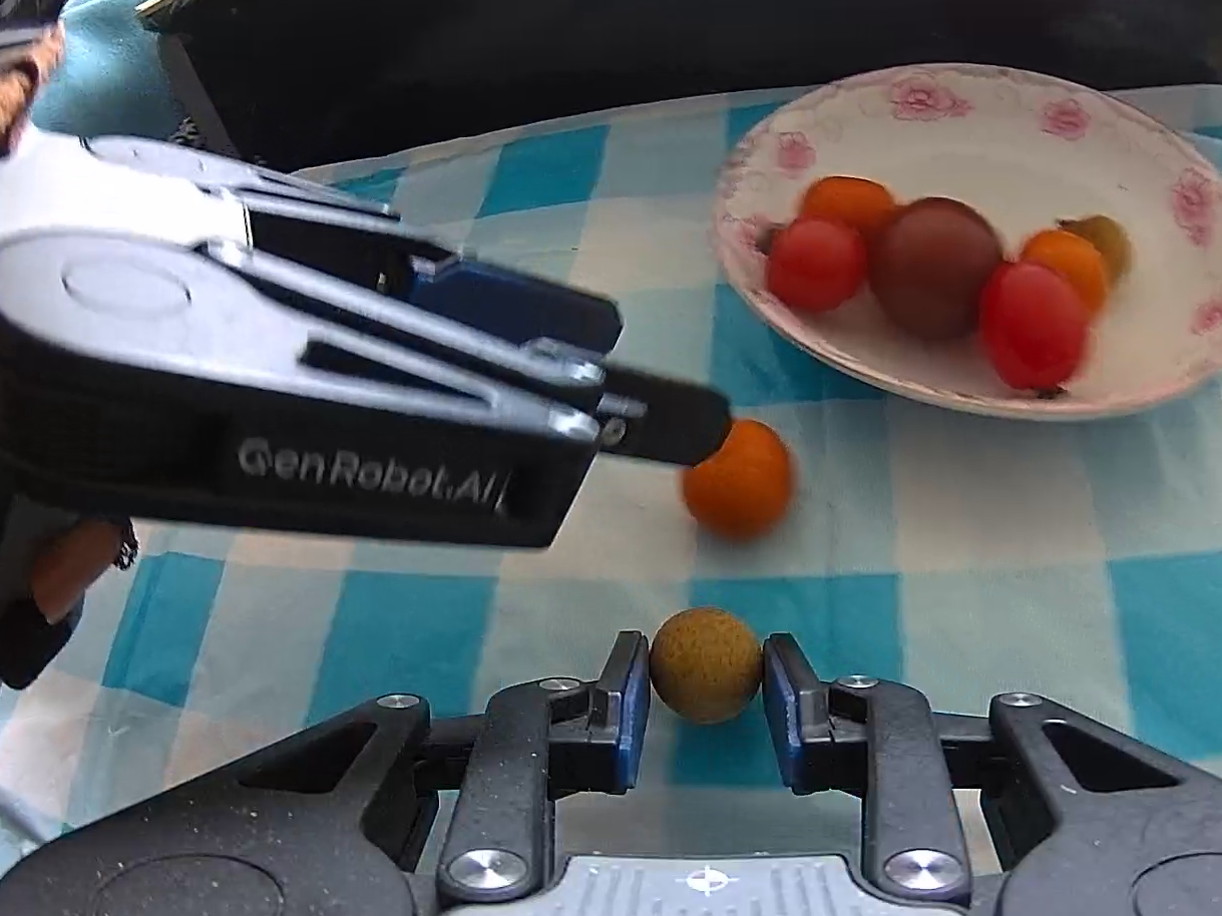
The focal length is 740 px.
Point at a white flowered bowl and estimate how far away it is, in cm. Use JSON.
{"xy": [1034, 150], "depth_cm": 25.6}
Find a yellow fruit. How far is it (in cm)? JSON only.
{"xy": [1100, 233], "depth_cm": 20.5}
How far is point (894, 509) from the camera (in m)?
0.198
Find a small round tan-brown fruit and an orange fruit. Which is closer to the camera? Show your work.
Small round tan-brown fruit: at (705, 662), depth: about 13.3 cm
Orange fruit: at (738, 494), depth: about 18.9 cm
Comparison: 13.3 < 18.9
Closer to the camera: small round tan-brown fruit
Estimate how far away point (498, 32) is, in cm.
31.4
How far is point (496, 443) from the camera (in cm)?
8.4
